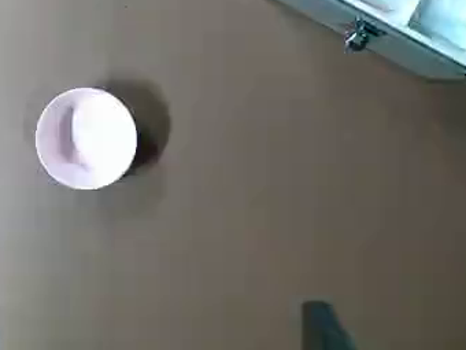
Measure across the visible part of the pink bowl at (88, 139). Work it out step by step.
Real span ≈ 12.1 cm
Opposite edges: (86, 88), (86, 190)
Span in pixels = 190 − 88 = 102 px
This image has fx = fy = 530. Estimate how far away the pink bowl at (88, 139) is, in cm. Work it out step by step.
Distance from the camera = focal length × real span ÷ span in pixels = 530 × 12.1 ÷ 102 = 62.9 cm
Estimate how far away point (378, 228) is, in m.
0.662
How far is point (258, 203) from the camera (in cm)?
66.5
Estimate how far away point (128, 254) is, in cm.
67.4
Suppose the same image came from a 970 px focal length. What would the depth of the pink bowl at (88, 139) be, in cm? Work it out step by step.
Distance from the camera = focal length × real span ÷ span in pixels = 970 × 12.1 ÷ 102 = 115.1 cm
